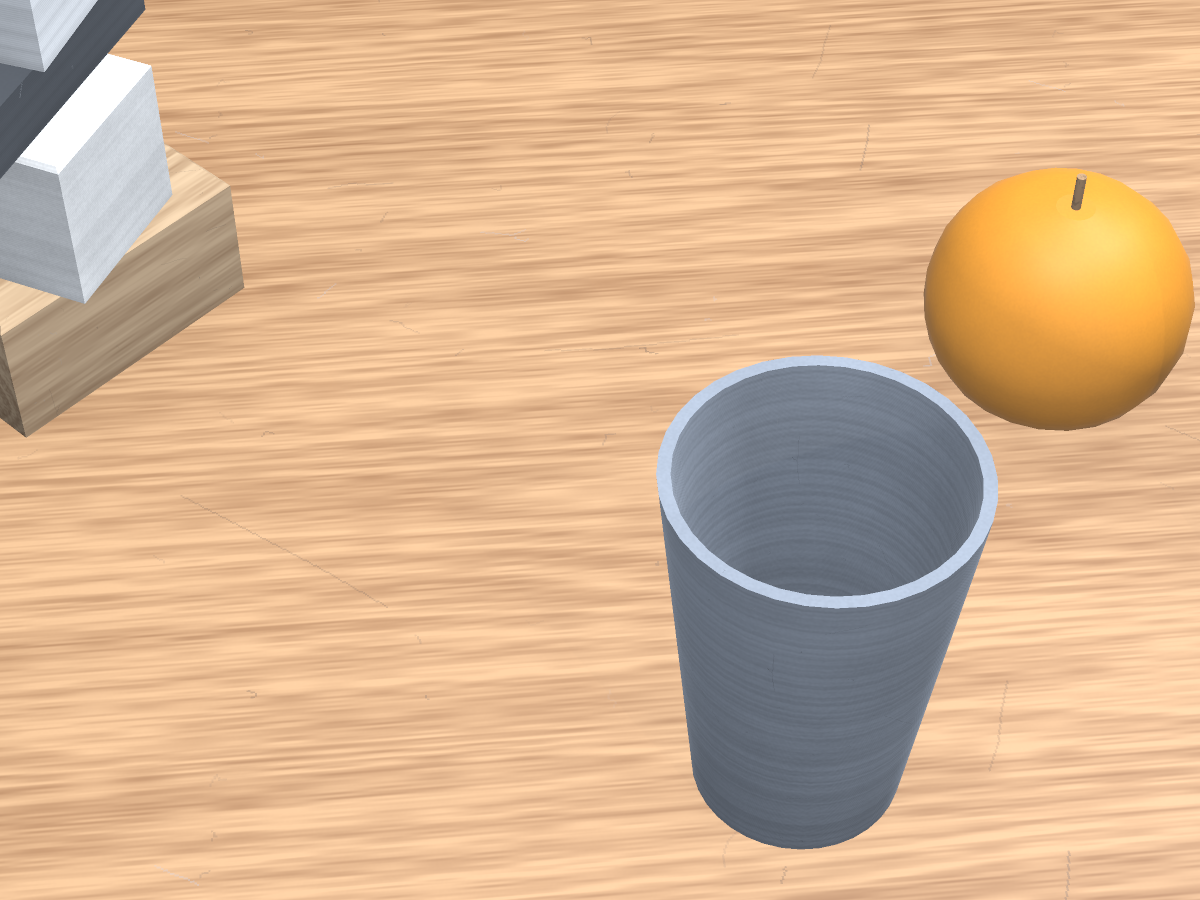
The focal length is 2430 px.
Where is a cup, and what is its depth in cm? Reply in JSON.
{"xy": [821, 523], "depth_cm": 55.6}
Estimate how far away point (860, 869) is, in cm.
55.8
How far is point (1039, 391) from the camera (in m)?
0.618
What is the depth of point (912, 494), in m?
0.537
